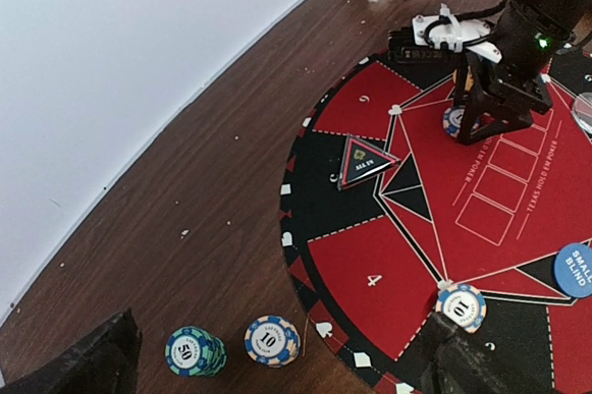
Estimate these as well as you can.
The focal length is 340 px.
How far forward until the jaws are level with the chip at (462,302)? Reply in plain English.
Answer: Moving straight along its axis, the tool tip reaches the level of the chip at (462,302) after 9.3 cm.
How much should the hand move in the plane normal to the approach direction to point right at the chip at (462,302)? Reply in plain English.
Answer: To center the chip at (462,302) on the tool axis, the gripper moves 13.9 cm to the right and 10.2 cm down.
